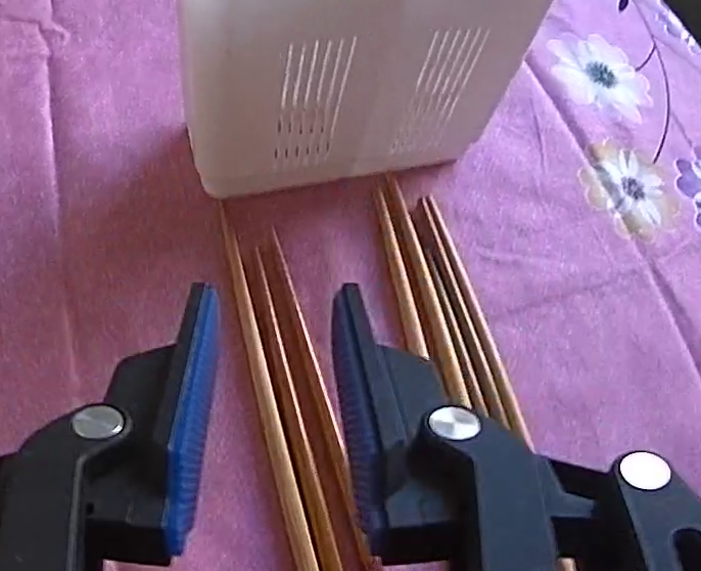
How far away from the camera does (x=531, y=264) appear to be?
0.936 feet

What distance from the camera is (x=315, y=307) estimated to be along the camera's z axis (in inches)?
10.17

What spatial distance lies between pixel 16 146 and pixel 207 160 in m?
0.102

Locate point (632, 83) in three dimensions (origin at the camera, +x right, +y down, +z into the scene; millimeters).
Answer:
(181, -117, 355)

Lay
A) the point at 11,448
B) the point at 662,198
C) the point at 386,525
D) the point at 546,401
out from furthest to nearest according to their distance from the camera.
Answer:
the point at 662,198, the point at 546,401, the point at 11,448, the point at 386,525

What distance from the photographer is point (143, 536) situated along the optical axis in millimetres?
72

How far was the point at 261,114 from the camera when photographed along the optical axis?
0.219 metres

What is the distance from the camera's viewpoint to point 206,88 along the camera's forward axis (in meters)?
0.201

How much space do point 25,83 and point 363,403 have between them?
27.2 cm

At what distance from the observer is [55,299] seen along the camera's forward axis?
0.777 feet

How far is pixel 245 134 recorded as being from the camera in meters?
0.228

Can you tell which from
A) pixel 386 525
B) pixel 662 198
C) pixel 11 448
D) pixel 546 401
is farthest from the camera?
pixel 662 198

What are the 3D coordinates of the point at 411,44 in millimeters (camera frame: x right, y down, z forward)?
(22, -83, 207)

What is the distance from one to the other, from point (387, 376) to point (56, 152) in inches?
9.01

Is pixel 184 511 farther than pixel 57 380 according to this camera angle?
No

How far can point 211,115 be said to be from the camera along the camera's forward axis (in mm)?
213

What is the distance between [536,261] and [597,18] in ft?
0.672

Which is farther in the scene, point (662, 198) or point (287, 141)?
point (662, 198)

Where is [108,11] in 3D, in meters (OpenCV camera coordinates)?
(-0.134, -0.149, 0.306)

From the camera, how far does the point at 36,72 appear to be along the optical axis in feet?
0.920

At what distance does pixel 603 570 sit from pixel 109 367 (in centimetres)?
20.2

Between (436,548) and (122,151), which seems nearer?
(436,548)

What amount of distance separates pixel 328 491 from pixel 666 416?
0.519 ft
